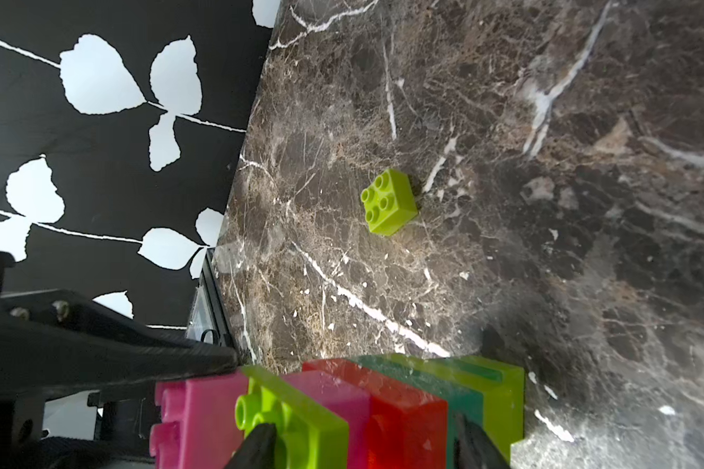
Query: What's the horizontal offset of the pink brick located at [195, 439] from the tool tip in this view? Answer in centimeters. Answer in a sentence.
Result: The left-right offset of the pink brick located at [195, 439] with respect to the end effector is 5.5 centimeters left.
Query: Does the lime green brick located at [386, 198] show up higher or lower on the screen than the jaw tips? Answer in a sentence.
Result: In the picture, the lime green brick located at [386, 198] appears higher than the jaw tips.
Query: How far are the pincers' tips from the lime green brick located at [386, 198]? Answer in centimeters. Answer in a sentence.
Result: The distance separating the lime green brick located at [386, 198] from the fingertips is 15.9 centimeters.
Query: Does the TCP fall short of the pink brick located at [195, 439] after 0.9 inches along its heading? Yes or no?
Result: no
